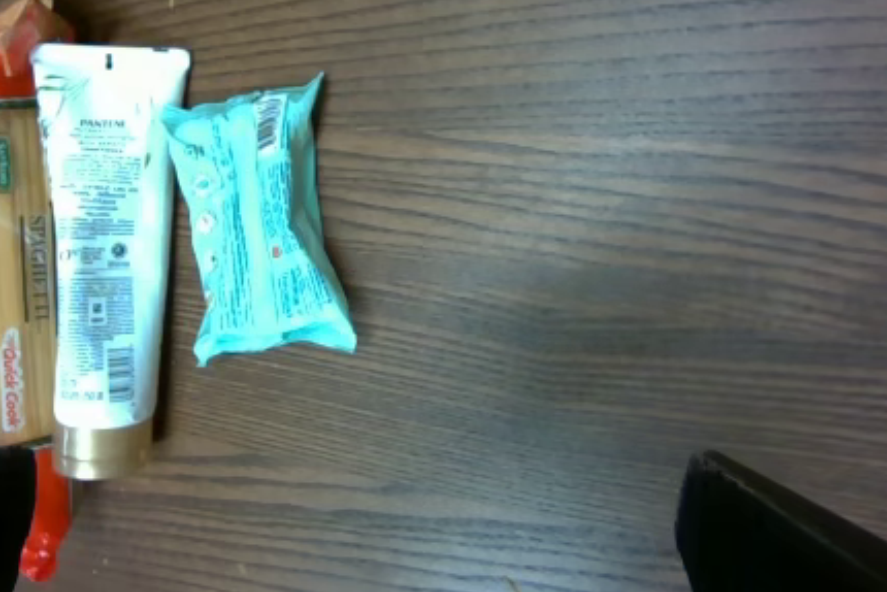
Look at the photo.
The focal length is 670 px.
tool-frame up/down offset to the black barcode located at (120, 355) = down 0.114 metres
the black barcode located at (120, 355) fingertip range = 0.255 metres
